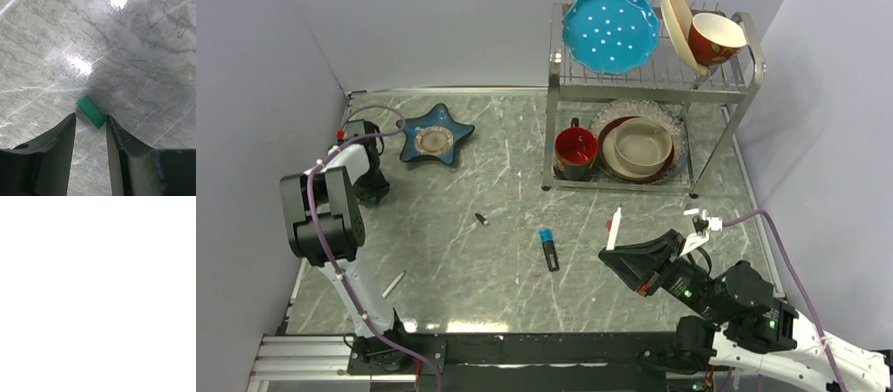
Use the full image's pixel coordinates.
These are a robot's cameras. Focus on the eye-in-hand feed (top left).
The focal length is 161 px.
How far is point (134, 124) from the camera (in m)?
0.149
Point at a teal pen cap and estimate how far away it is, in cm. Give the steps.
Pixel: (90, 112)
Opposite edges: (80, 99), (102, 125)
Apparent size = sqrt((102 - 80)**2 + (125 - 99)**2) = 34 px
Real size ~ 3.2 cm
Depth = focal length * real size / apparent size = 161 * 3.2 / 34 = 15.2 cm
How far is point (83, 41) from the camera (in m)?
0.127
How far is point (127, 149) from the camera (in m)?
0.072
